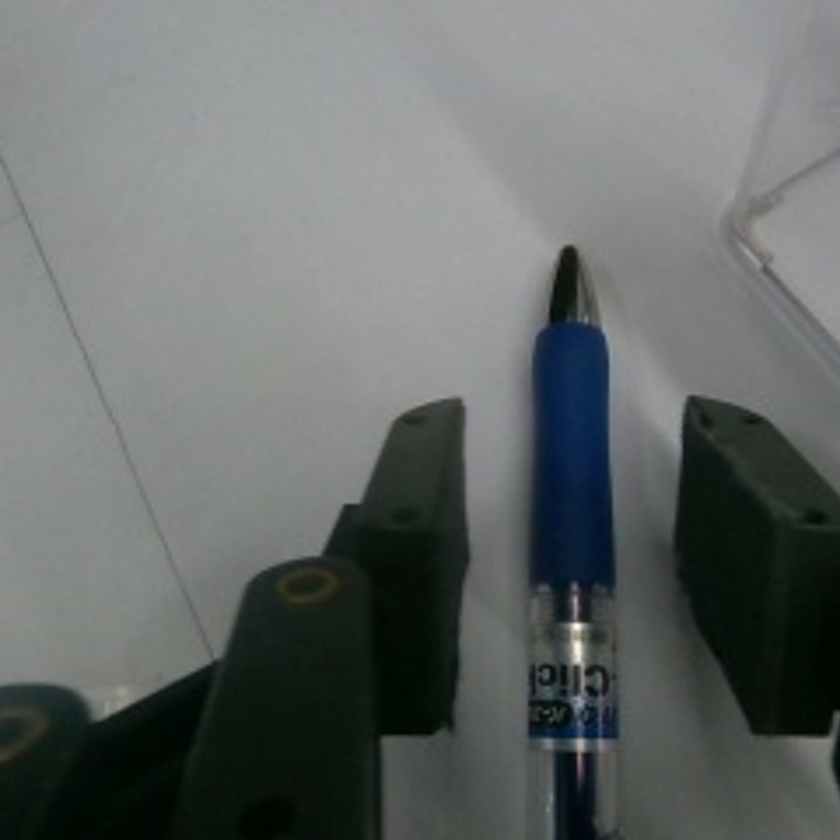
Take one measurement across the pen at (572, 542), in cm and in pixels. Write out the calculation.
Physical size ≈ 1.0 cm
Edges: (533, 542), (610, 542)
Size in the image = 610 - 533 = 77 px
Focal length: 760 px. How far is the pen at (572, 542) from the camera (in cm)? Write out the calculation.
Distance = focal length · physical size / size in the image = 760 · 1.0 / 77 = 9.9 cm
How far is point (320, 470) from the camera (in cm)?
11.8
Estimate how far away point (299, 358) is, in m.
0.126
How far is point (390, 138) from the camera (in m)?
0.141
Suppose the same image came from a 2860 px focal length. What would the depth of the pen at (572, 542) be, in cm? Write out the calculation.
Distance = focal length · physical size / size in the image = 2860 · 1.0 / 77 = 37.1 cm
